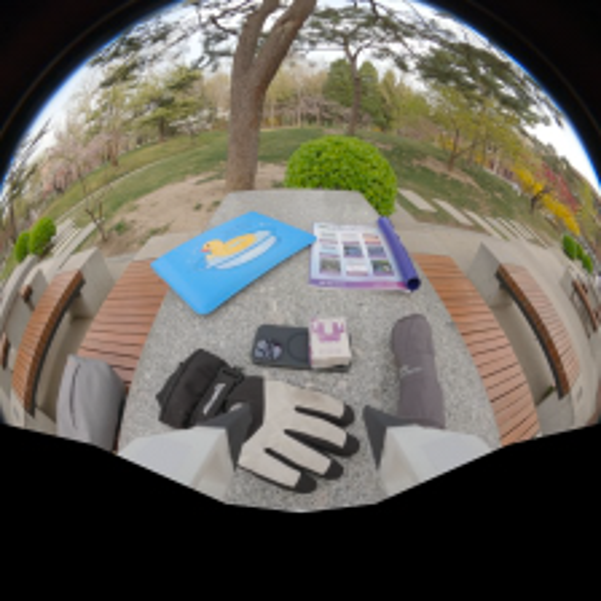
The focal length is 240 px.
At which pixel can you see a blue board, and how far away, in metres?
(232, 258), 0.482 metres

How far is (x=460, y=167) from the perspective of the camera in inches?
145.62

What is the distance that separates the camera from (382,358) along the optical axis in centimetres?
34.7

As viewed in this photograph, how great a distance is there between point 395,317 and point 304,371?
0.201 m

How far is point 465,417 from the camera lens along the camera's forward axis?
258mm

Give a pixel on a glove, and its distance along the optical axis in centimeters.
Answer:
[299,430], 23.2 centimeters

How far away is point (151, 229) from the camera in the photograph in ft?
7.500

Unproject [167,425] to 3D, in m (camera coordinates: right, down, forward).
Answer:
(-0.175, 0.162, 0.240)

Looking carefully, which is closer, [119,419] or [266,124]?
[119,419]

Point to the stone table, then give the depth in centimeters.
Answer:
[242, 315], 40.6 centimeters

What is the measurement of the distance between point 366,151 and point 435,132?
403.2 cm

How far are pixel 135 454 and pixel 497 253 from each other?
222.6cm

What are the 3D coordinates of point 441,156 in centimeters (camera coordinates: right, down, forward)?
(315.2, -326.0, 374.0)

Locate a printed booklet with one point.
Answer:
(358,256)

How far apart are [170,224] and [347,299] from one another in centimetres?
265.5

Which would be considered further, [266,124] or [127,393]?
[266,124]

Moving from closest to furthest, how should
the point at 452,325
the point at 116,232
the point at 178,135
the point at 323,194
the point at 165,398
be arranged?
the point at 165,398, the point at 452,325, the point at 323,194, the point at 116,232, the point at 178,135

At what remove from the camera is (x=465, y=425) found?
0.248 metres

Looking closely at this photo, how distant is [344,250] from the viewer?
55.3 centimetres

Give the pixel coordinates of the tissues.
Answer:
(328, 344)

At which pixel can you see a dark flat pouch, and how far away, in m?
(280, 347), 0.349 m

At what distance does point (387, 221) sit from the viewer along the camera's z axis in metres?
0.615

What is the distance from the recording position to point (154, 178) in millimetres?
3717
